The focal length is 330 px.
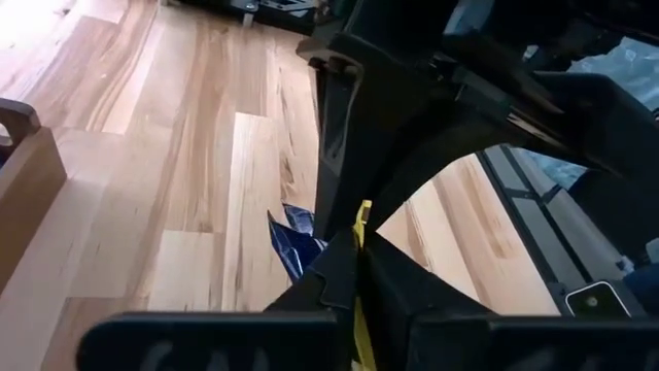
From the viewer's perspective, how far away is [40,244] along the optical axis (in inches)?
8.11

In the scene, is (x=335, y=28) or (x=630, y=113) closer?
(x=335, y=28)

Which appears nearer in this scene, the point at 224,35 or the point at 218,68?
the point at 218,68

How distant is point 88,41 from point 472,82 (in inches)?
15.08

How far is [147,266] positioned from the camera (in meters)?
0.220

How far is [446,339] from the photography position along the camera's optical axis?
47 millimetres

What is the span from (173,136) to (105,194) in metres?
0.078

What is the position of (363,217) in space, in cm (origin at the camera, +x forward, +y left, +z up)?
(10.7, -1.0, -0.9)

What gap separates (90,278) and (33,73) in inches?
8.09

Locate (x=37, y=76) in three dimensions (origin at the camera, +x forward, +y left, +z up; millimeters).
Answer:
(285, 254, 96)

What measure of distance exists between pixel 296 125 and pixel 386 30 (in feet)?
0.913

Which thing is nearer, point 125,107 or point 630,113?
point 630,113

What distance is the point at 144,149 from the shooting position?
0.276 m

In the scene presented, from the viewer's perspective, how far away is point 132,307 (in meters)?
0.202

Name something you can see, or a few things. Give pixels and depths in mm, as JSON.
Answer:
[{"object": "yellow strip", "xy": [361, 221], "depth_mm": 106}]

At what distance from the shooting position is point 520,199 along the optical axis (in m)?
2.008

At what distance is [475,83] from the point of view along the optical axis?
11.0 cm

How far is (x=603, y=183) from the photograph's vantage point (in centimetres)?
179.1
